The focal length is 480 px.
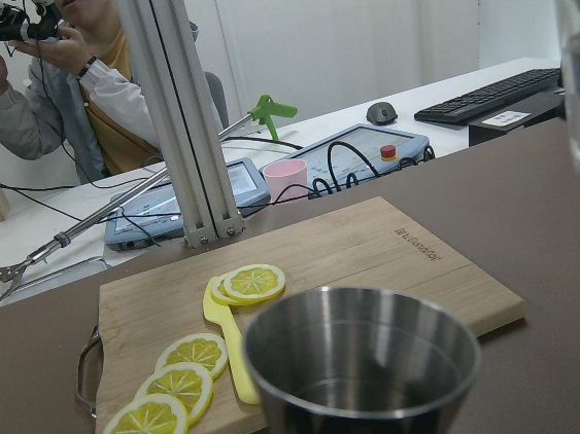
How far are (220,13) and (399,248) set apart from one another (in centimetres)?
217.3

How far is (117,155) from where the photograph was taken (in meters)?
1.250

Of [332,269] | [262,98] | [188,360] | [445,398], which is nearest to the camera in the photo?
[445,398]

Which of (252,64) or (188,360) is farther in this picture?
(252,64)

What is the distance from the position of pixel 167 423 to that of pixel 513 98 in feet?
3.639

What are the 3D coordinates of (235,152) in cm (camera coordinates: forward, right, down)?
(115.9, -13.1, -15.5)

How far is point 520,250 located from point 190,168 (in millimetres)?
350

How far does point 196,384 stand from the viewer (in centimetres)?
34.1

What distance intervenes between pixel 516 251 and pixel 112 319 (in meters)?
0.385

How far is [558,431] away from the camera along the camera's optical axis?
284mm

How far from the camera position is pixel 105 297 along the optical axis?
1.570 feet

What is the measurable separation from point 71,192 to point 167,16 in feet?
2.612

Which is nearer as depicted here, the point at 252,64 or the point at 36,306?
the point at 36,306

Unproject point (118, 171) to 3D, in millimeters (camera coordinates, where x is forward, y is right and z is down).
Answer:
(1275, -448, -120)

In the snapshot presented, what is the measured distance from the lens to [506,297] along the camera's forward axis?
37.4 centimetres

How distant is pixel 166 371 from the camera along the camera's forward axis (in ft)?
1.169

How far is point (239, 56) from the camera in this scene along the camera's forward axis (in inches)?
96.31

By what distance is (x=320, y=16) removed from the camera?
2.522m

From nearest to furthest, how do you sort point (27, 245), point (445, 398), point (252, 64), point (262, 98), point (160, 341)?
point (445, 398) → point (160, 341) → point (27, 245) → point (262, 98) → point (252, 64)

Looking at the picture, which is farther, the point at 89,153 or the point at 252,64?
the point at 252,64

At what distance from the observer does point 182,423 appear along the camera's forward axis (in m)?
0.311

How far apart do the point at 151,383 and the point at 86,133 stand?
1012 mm

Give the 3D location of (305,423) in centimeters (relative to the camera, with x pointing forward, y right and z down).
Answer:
(13.0, 0.4, 5.6)
